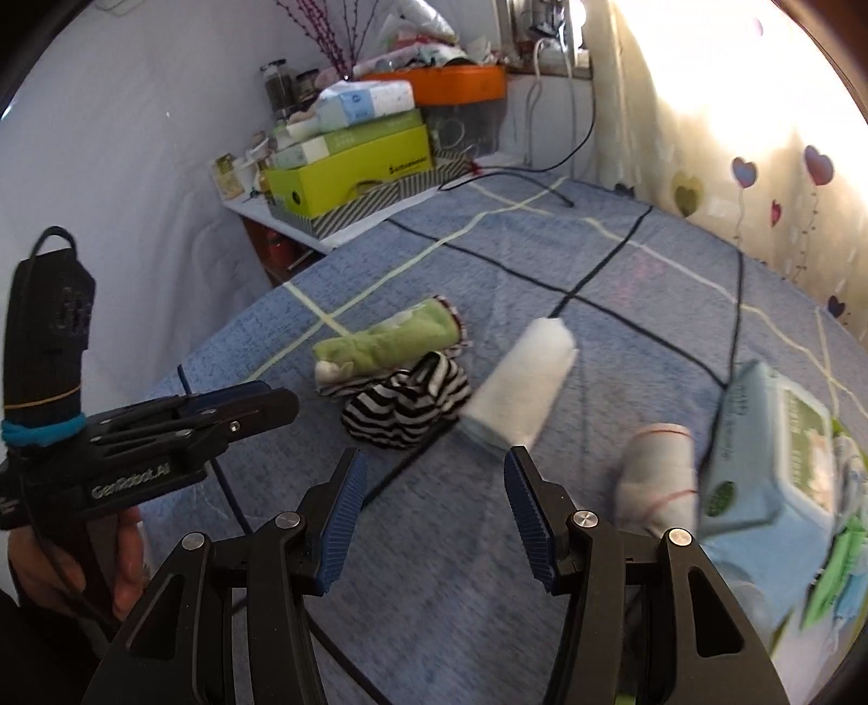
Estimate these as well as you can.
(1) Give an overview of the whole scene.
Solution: Several rolled or bunched pieces of fabric lie on a blue-grey surface crossed by dark and pale lines, with a pale blue packet at the right. Black gripper jaws reach in from the bottom, and a hand holds another black gripper at the left. Behind them are a cluttered side table with boxes and a pale curtain with a heart pattern.
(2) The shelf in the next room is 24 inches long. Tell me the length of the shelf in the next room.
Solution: 24 inches
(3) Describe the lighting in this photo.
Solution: Bright light comes through the curtain at the upper right, washing out part of it, while the rest of the scene is dimmer.
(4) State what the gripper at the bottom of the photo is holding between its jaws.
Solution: Nothing; its jaws are open and empty.
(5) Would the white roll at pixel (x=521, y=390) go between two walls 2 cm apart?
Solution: No
